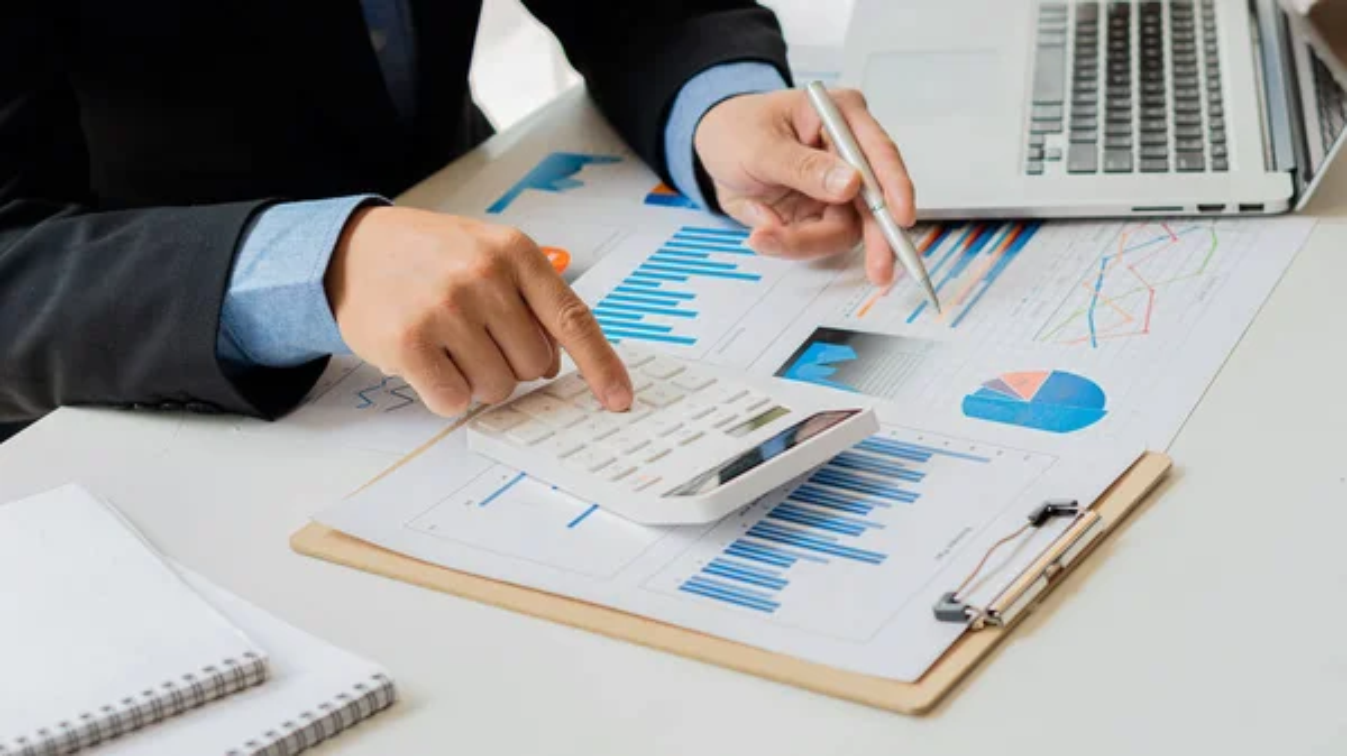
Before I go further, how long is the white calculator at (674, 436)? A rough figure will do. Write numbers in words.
One hundred eighty-two millimetres.
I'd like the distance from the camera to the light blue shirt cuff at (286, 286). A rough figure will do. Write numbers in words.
One thousand one hundred forty-three millimetres.
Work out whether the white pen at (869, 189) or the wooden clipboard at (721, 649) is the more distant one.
The white pen.
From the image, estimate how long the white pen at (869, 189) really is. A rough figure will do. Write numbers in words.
One hundred thirty-eight millimetres.
